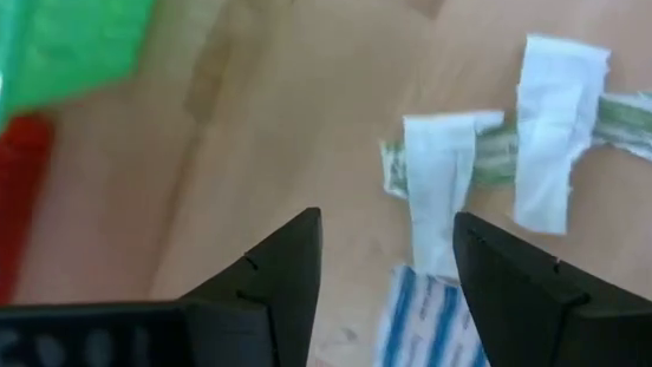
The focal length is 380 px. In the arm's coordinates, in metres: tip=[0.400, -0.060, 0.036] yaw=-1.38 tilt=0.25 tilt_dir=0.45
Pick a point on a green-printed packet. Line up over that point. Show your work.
Green-printed packet: pixel (637, 124)
Where the gripper would land: (390, 209)
Gap right in the picture ≈ 0.075 m
Gap up in the picture ≈ 0.029 m
Picture right, in the arm's axes = (cos(yaw), sin(yaw)) = (cos(-1.38), sin(-1.38)) = (0.190, -0.982)
Picture up, in the arm's axes = (-sin(yaw), cos(yaw)) = (0.982, 0.190)
Move = gap right * picture right + gap up * picture up = 0.075 * (0.190, -0.982) + 0.029 * (0.982, 0.190) = (0.043, -0.068) m
New position = tip + move = (0.400, -0.060) + (0.043, -0.068) = (0.443, -0.128) m
Distance to move = sqrt(0.043^2 + (-0.068)^2) = 0.080 m
Already lined up (within 0.02 m)? 0.080 >= 0.02, so no
